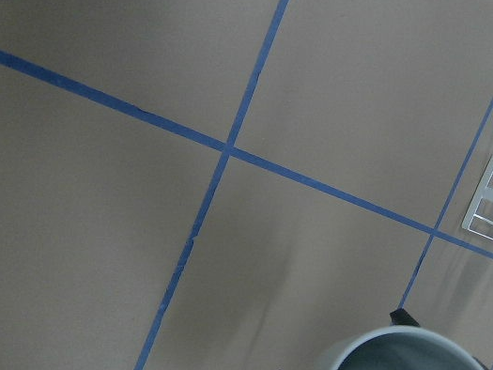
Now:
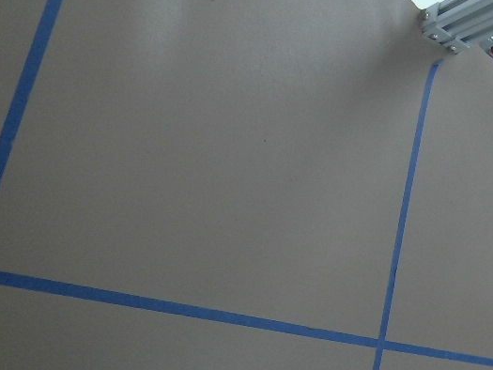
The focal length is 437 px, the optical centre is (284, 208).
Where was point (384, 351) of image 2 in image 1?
[230, 157]
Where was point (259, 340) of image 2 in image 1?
[74, 107]
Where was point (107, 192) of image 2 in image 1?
out of view
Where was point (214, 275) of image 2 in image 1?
[16, 14]
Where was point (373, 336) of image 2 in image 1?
[219, 139]
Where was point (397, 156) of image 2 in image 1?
out of view
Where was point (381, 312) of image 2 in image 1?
[234, 115]
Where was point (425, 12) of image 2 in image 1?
out of view
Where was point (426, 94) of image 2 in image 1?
out of view
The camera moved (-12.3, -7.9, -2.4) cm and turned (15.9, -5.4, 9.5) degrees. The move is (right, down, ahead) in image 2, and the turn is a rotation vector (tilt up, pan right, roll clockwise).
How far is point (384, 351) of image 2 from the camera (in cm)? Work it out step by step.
Match in image 1: (230, 157)
Lens distortion: small
Corrected for the turn = (230, 157) rotated by (-15.9, 5.4, -9.5) degrees = (274, 285)
Shift in x = 274 - 384 = -110 px
Pixels from centre = 274 - 284 = -10 px
Depth = (focal length × move right - pixels from centre × move ahead) / shift = (437 × (-12.3) - (-10) × (-2.4)) / (-110) = (-5375.1 - 24) / (-110) = -5399.1 / (-110) = 49.1 cm
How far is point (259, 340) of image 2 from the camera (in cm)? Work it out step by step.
Match in image 1: (74, 107)
Lens distortion: small
Corrected for the turn = (74, 107) rotated by (-15.9, 5.4, -9.5) degrees = (122, 262)
Shift in x = 122 - 259 = -137 px
Pixels from centre = 122 - 284 = -162 px
Depth = (focal length × move right - pixels from centre × move ahead) / shift = (437 × (-12.3) - (-162) × (-2.4)) / (-137) = (-5375.1 - 388.8) / (-137) = -5763.9 / (-137) = 42.1 cm
